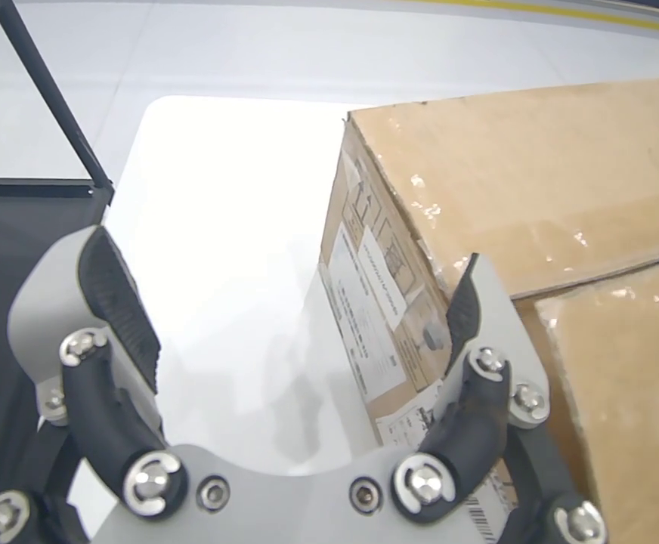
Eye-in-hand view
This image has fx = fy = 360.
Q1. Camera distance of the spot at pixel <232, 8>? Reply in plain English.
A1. Depth: 1652 millimetres.

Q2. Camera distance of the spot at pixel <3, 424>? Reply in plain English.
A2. Depth: 425 millimetres.

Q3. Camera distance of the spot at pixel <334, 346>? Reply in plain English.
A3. Depth: 295 millimetres.

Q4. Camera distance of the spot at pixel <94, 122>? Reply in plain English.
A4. Depth: 1187 millimetres.

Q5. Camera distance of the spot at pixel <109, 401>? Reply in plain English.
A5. Depth: 68 millimetres.

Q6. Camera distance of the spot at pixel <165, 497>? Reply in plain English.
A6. Depth: 56 millimetres.

